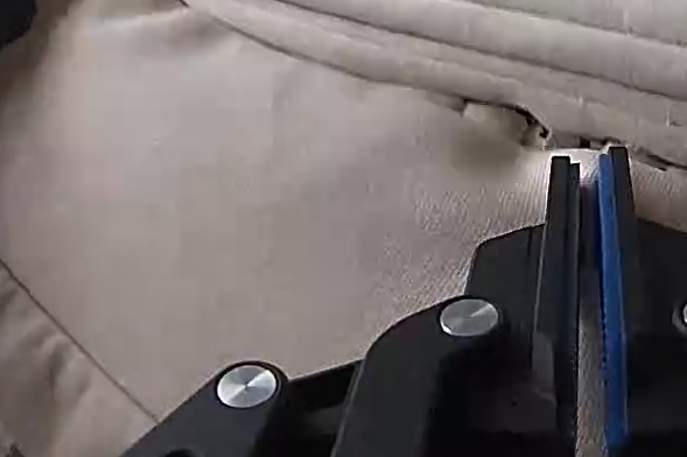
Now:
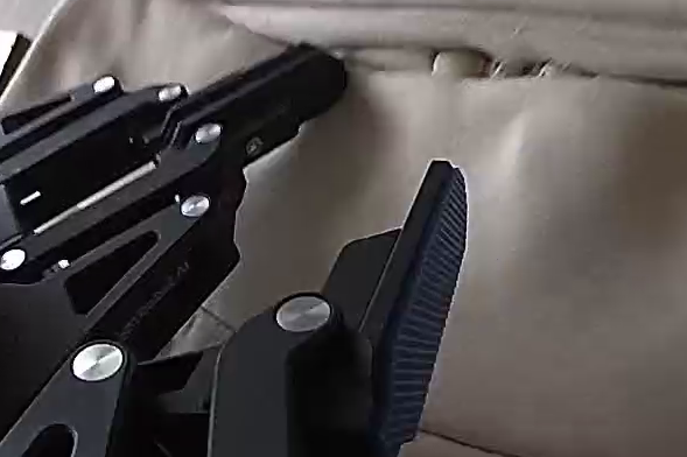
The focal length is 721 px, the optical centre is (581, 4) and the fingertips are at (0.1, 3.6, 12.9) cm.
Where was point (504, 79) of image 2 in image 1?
[554, 151]
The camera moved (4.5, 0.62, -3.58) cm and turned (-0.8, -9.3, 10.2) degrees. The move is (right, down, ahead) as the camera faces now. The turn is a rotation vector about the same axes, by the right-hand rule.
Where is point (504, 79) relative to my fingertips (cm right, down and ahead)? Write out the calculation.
Same point in image 1: (554, 151)
Lens distortion: small
With the camera's turn undone = (554, 151) rotated by (0.8, 9.3, -10.2) degrees = (697, 134)
Parallax in x = 697 - 504 = 193 px
Pixels from centre = 697 - 581 = 116 px
Depth = (focal length * move right - pixels from centre * move ahead) / parallax = (721 * 4.5 - 116 * (-3.58)) / 193 = (3244.5 - (-415.28)) / 193 = 3659.78 / 193 = 19.0 cm
Right of the camera = (x - centre x) * depth / focal length = (504 - 581) * 19.0 / 721 = -2.0 cm
Down from the camera = (y - centre y) * depth / focal length = (79 - 4) * 19.0 / 721 = 2.0 cm
Offset = (right, down, depth) - fingertips = (-2.0, 2.0, 19.0) - (0.1, 3.6, 12.9) = (-2.1, -1.6, 6.1) cm
Between the fingers? no
